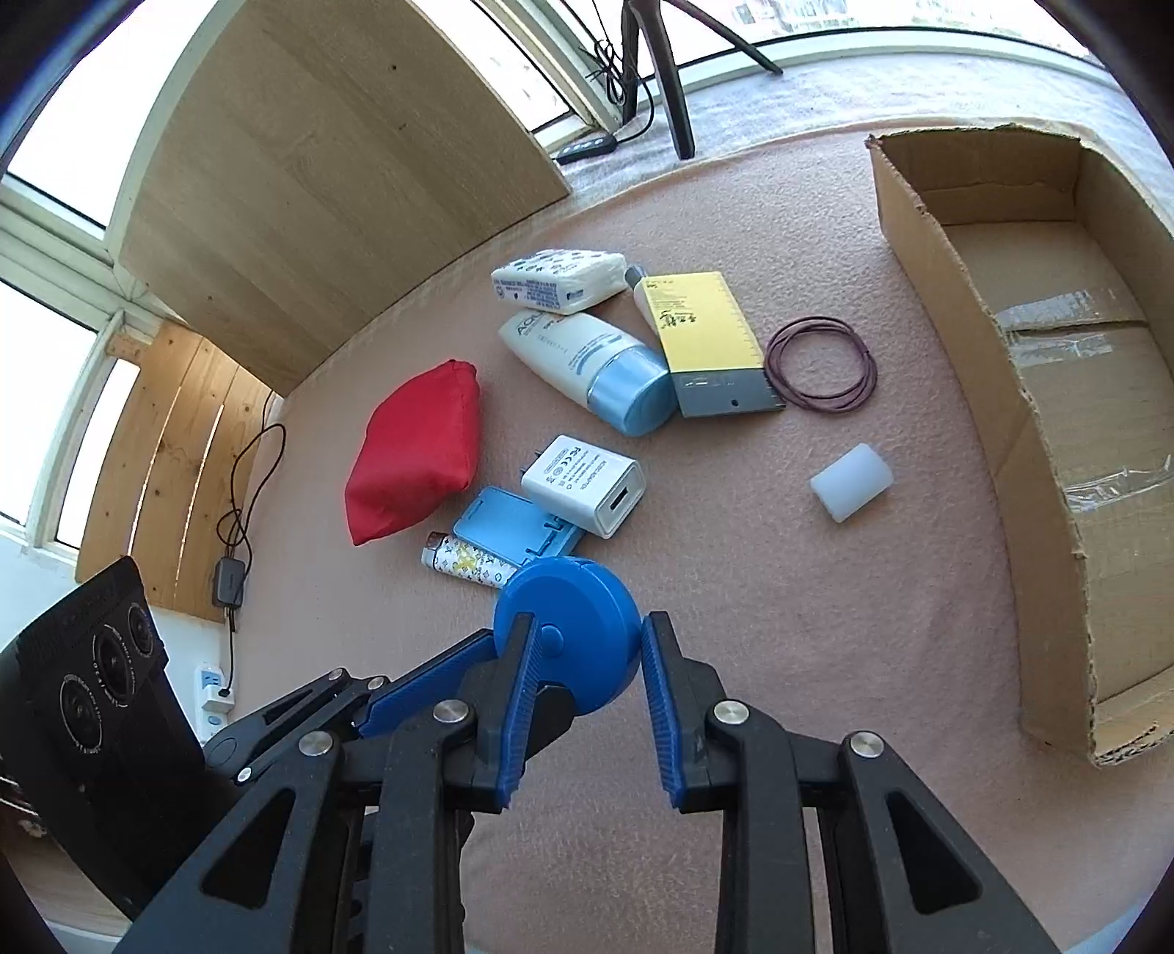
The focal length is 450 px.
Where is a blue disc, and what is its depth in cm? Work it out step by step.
Location: (585, 614)
Edge pixels: (509, 581), (635, 671)
Span in the image = √((635 − 509)² + (671 − 581)²) = 155 px
True span ≈ 4.6 cm
Depth = focal length × true span ÷ span in the image = 450 × 4.6 ÷ 155 = 13.4 cm
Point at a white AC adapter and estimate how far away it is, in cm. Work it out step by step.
Location: (588, 485)
Edge pixels: (538, 459), (634, 506)
Span in the image = √((634 − 538)² + (506 − 459)²) = 107 px
True span ≈ 5.0 cm
Depth = focal length × true span ÷ span in the image = 450 × 5.0 ÷ 107 = 21.0 cm
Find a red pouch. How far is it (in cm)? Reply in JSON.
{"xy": [422, 442], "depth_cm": 24.0}
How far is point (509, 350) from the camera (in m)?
0.288
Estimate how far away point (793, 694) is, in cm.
14.5
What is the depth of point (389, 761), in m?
0.062
